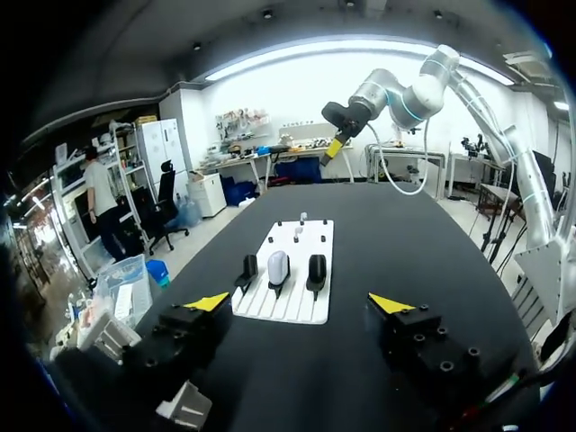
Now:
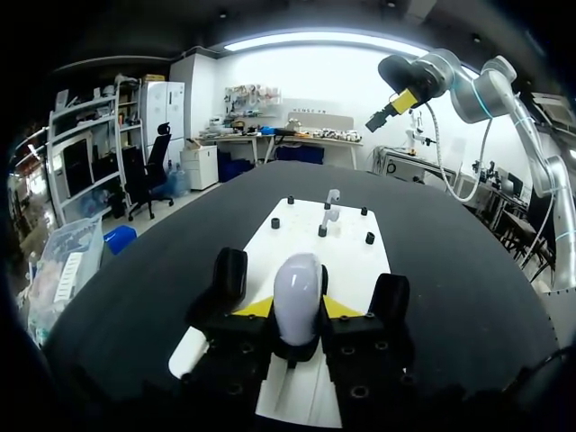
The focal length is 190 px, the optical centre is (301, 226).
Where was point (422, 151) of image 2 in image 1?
[409, 141]
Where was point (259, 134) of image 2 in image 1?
[256, 155]
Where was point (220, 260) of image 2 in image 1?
[245, 260]
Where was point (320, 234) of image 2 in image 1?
[295, 241]
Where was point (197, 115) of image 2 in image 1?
[194, 147]
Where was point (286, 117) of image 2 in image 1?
[278, 134]
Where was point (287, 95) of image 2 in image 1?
[274, 114]
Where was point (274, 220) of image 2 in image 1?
[269, 238]
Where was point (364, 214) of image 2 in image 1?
[325, 224]
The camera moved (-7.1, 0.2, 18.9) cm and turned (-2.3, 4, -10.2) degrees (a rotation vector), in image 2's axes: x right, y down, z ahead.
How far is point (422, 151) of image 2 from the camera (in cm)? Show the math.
In image 1: (409, 141)
Lens distortion: too large to triangulate
Depth by eye ~ 233.4 cm
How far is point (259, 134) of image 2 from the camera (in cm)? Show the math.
In image 1: (256, 155)
Lens distortion: too large to triangulate
Depth by eye ~ 250.8 cm
